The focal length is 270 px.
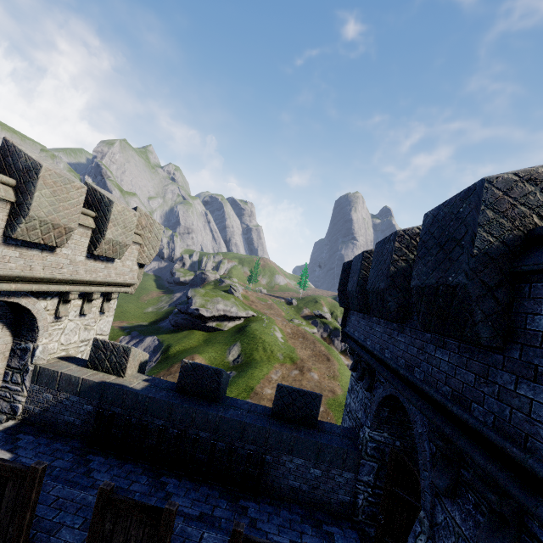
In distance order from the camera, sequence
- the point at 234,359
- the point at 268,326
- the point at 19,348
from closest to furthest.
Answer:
1. the point at 19,348
2. the point at 234,359
3. the point at 268,326

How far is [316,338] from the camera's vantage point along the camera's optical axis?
51562 mm

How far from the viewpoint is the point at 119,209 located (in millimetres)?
8961

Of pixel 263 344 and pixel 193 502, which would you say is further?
pixel 263 344

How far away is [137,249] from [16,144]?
5291mm

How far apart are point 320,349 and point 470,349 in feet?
149

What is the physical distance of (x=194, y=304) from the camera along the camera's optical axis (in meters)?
49.1

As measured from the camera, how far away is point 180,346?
4416 centimetres

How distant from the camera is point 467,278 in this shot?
288 cm

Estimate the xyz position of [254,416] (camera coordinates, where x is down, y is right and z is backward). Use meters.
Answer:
(4.17, -0.48, -7.83)

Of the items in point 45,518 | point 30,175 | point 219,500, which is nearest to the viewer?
point 45,518

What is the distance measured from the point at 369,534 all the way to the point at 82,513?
21.8 feet

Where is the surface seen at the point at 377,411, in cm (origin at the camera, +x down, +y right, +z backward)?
(359, 272, -699)

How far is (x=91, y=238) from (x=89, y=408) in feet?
16.7

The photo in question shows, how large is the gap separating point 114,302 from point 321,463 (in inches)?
380

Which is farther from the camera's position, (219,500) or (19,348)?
(19,348)

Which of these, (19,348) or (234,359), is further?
(234,359)

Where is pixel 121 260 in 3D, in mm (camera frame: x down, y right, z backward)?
(-407, -5753, -10430)

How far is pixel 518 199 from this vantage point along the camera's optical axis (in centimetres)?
289

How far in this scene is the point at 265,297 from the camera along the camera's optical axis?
72.3 meters

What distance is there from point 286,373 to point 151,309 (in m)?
44.6

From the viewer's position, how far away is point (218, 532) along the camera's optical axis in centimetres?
586

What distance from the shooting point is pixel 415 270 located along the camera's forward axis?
414cm
